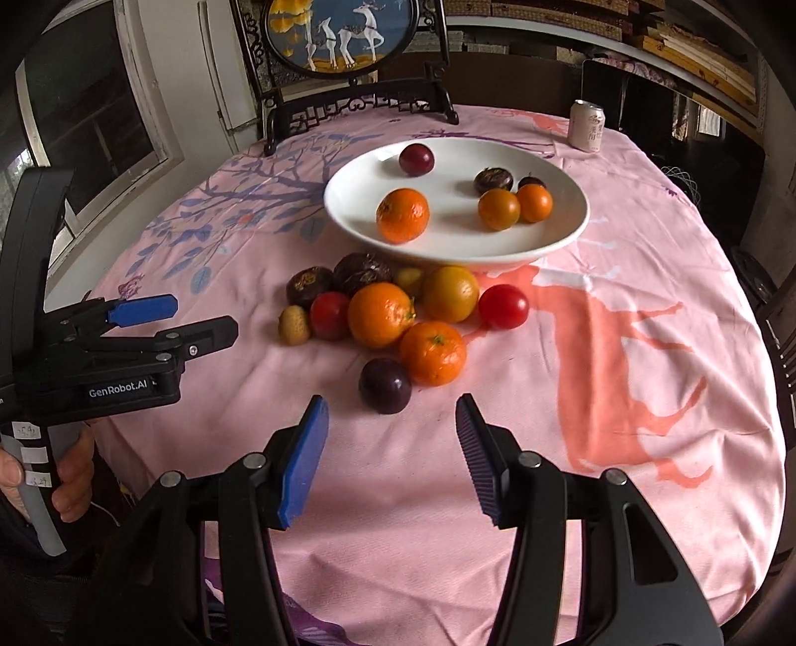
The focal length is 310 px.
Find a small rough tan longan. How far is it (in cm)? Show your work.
Pixel: (294, 326)
Opposite edges: (289, 306), (297, 345)
Size in pixels = sqrt((297 - 289)^2 + (345 - 306)^2) = 40 px
Physical size ≈ 2.7 cm
Distance from the camera = focal length * physical size / size in pixels = 310 * 2.7 / 40 = 20.9 cm
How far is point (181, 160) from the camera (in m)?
0.998
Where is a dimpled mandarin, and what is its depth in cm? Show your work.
Pixel: (403, 215)
Opposite edges: (376, 222), (429, 209)
Size in pixels = sqrt((429 - 376)^2 + (222 - 209)^2) = 55 px
Physical size ≈ 4.3 cm
Distance from the camera = focal length * physical size / size in pixels = 310 * 4.3 / 55 = 24.2 cm
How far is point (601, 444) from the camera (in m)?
0.134
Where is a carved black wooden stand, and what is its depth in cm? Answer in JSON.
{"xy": [348, 100], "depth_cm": 50.8}
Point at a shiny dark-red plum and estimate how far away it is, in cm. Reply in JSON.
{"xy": [417, 159], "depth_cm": 30.7}
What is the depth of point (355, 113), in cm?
59.5
